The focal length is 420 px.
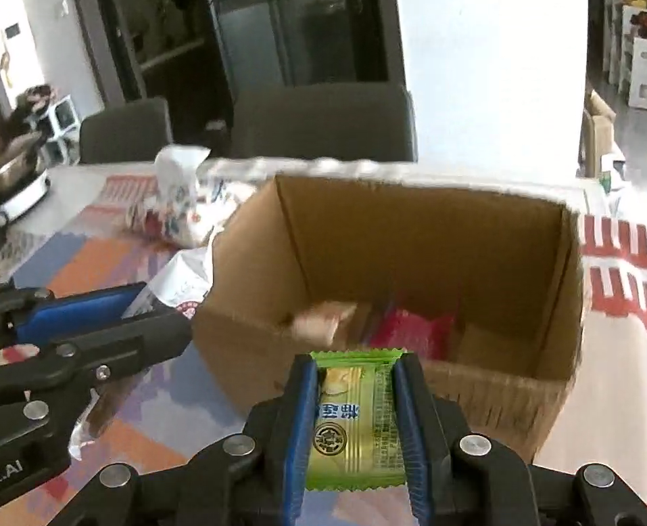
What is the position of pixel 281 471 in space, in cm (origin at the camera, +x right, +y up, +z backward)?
(-0.8, -3.9, -7.2)

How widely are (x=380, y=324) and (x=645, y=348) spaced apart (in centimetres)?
25.4

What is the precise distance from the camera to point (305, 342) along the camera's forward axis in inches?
7.71

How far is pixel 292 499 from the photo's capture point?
2.71 inches

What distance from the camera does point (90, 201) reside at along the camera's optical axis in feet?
2.543

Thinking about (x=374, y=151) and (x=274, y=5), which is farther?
(x=274, y=5)

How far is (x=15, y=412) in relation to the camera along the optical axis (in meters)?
0.071

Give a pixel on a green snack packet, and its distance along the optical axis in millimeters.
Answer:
[357, 430], 102 millimeters

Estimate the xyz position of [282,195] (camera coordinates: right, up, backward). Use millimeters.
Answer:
(-34, 55, -339)

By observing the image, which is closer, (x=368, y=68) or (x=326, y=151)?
(x=326, y=151)

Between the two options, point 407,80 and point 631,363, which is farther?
point 407,80

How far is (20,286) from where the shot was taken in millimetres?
578

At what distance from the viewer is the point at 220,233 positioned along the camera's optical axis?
280 mm

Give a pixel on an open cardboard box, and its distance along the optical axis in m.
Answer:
[497,389], 0.159 m

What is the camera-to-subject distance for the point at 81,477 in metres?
0.298

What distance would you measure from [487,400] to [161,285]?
0.142 m

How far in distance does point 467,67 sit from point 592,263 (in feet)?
3.259

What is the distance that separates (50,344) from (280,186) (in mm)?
254

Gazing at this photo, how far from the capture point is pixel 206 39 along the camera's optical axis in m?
1.529
